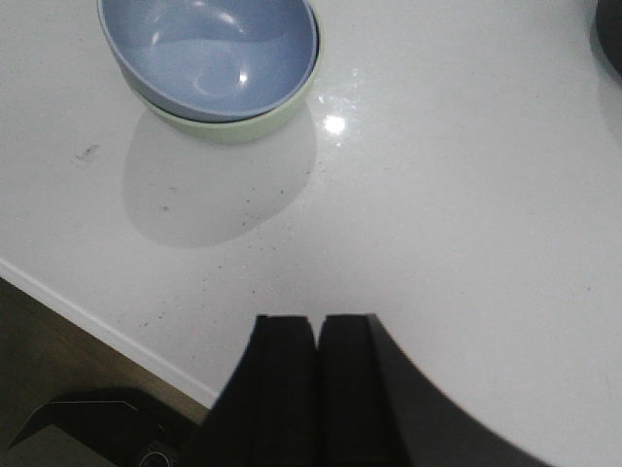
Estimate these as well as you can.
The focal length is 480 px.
Is pixel (197, 452) nearer to the point the photo was taken from than pixel (237, 176)?
=> yes
Would you say pixel (252, 377) or pixel (612, 277) is farther from the camera?
=> pixel (612, 277)
What's the spatial distance between pixel (25, 380) and pixel (459, 259)? A rough figure will do.
=> 40 inches
Which is the more faraway one, pixel (189, 313) or pixel (25, 380)?
=> pixel (25, 380)
From pixel (237, 176), how far is pixel (189, 313)? A rough figure will do.
=> 4 inches
How much distance lies between pixel (252, 377) and pixel (612, 277), point to point? A rough figure will do.
=> 12 inches
Guess how far pixel (459, 259) is from the lens. A rough figure will do.
=> 13 inches
